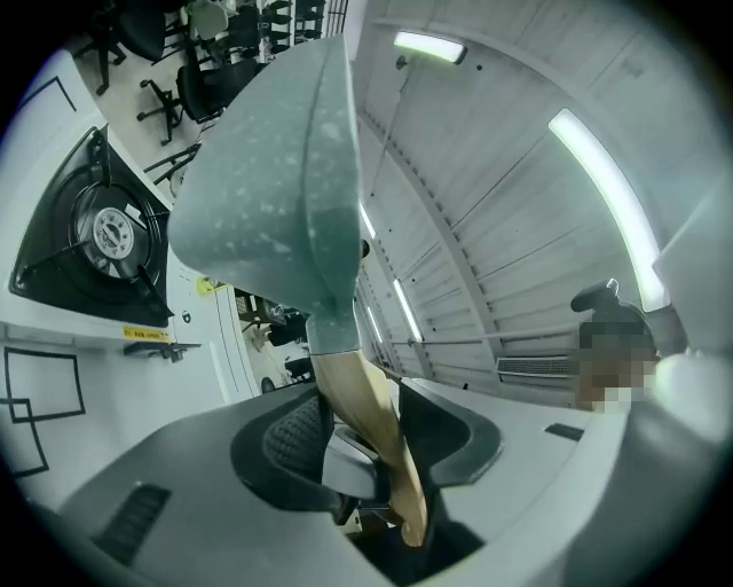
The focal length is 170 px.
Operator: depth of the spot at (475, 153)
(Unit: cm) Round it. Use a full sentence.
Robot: The camera depth at the spot at (475, 153) is 125 centimetres.
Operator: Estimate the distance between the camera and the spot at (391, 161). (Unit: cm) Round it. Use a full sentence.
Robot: The camera's distance to the spot at (391, 161) comes out to 221 centimetres.
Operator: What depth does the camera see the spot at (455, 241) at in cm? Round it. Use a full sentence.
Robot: Measured from the camera, the spot at (455, 241) is 192 centimetres away.
